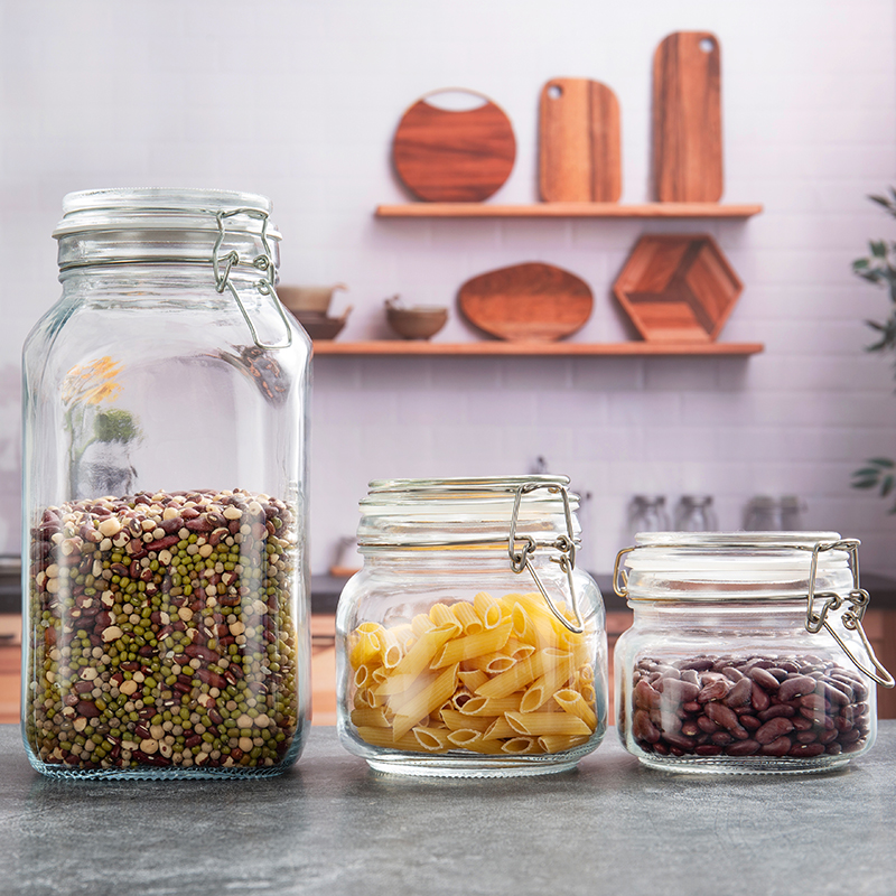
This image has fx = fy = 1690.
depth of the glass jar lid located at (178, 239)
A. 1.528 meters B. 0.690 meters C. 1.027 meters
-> B
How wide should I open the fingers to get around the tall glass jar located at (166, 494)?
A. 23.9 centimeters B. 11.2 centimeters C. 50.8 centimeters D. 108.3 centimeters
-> B
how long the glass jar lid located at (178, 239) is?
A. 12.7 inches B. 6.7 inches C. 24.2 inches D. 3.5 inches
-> D
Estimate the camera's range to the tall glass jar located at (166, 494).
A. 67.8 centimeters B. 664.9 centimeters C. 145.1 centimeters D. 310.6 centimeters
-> A
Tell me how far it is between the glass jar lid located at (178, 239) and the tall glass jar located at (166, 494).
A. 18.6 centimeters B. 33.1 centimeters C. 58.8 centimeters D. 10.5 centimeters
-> D
